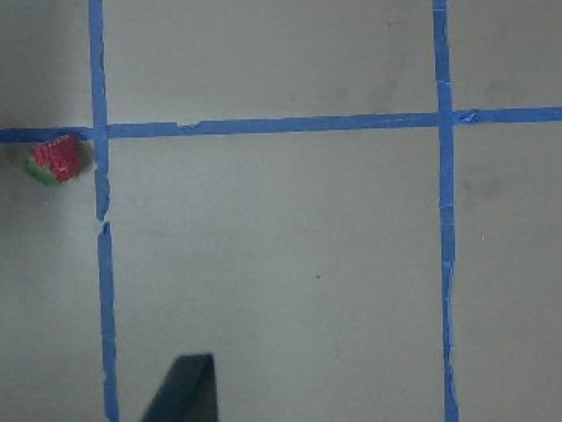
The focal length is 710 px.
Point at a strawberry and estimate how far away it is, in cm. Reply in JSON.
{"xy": [54, 159], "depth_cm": 47.2}
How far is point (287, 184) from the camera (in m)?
0.500
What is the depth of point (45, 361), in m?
0.503
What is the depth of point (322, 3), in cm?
49.7
